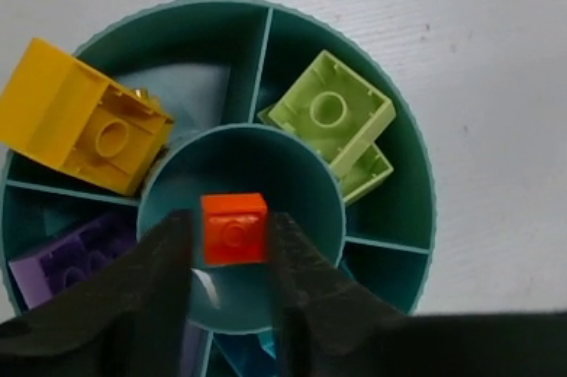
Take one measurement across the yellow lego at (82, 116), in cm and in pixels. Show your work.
Real size ≈ 3.1 cm
Edges: (56, 168), (103, 75)
Size in pixels = √((103 - 56)² + (168 - 75)²) = 104 px
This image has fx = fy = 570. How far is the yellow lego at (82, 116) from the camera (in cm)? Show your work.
Depth = focal length × real size / size in pixels = 570 × 3.1 / 104 = 17.0 cm
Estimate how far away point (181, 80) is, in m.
0.273
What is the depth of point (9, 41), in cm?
26.5
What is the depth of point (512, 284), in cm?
31.4
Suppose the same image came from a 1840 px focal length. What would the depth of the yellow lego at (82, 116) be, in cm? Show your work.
Depth = focal length × real size / size in pixels = 1840 × 3.1 / 104 = 54.8 cm
